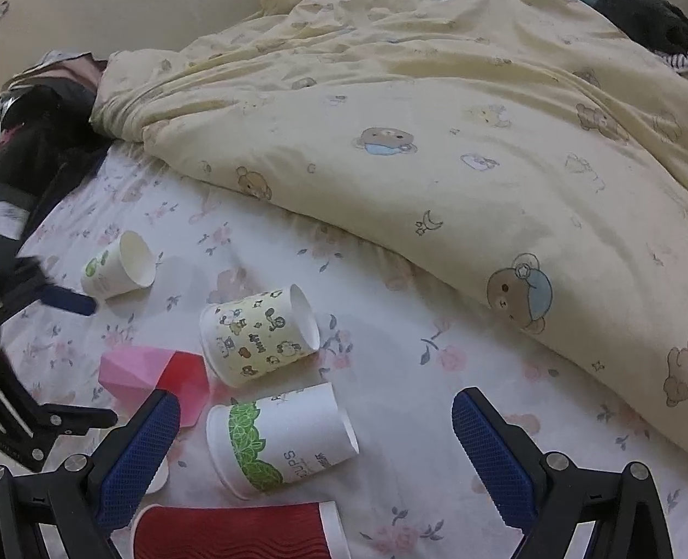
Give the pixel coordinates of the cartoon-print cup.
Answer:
(259, 335)

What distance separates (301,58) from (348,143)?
365 millimetres

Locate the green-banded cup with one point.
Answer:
(283, 439)

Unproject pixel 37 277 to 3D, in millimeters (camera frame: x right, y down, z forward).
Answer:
(-231, -5, 176)

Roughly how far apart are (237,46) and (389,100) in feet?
2.384

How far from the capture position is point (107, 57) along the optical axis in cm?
78.9

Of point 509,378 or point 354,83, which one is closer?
point 509,378

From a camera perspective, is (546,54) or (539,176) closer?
(539,176)

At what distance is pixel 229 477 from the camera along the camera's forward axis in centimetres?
16.6

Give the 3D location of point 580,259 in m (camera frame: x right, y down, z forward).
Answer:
(0.160, -0.015, 0.186)

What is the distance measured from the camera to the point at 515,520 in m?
0.061

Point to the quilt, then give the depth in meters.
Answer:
(493, 152), 0.260 meters

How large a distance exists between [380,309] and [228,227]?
0.207 metres

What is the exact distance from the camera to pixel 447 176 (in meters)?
0.246

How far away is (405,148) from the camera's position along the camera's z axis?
0.907ft

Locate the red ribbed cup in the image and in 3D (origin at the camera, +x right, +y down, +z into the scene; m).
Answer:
(242,556), at (-0.052, 0.151, 0.131)

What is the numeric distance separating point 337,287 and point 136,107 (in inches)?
23.93

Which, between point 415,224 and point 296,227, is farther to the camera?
point 296,227

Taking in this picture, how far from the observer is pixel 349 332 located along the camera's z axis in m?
0.261

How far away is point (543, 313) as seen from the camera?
0.643 ft

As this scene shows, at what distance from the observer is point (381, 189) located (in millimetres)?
258

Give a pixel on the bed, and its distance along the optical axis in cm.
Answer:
[439,425], 20.8 cm
